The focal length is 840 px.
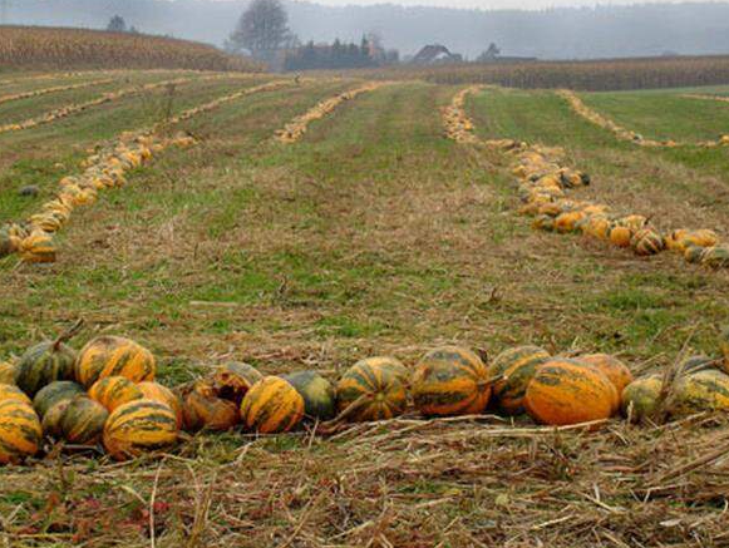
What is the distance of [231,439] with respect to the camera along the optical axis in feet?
15.1

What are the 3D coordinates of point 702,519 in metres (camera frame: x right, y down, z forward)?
(1.40, 1.02, 3.48)

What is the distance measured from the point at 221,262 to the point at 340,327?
105 inches

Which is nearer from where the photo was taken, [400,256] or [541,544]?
[541,544]

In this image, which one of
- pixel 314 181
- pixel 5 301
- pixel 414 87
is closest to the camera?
pixel 5 301

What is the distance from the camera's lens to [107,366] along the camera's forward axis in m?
4.85

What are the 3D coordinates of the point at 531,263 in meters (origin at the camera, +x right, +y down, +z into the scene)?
(1.82, -0.11, 9.13)

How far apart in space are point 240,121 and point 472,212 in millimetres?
16588

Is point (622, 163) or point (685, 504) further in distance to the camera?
point (622, 163)

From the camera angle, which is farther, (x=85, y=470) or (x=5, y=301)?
(x=5, y=301)

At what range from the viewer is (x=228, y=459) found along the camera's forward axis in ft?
14.0

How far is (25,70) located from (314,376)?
48.4 meters

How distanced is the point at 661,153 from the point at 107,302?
49.8ft

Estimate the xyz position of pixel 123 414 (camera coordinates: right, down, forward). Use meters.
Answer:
(-1.25, 0.73, 4.36)

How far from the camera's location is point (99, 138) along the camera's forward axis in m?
22.6

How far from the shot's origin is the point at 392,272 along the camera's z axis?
8.80 m

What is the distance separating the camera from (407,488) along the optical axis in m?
3.90

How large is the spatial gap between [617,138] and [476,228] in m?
13.3

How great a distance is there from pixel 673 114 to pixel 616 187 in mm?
15921

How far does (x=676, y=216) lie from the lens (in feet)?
38.6

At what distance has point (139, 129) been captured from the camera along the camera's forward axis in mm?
24116

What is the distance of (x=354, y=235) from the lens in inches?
420

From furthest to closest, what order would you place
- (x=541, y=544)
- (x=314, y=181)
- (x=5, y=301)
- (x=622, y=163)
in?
(x=622, y=163) → (x=314, y=181) → (x=5, y=301) → (x=541, y=544)
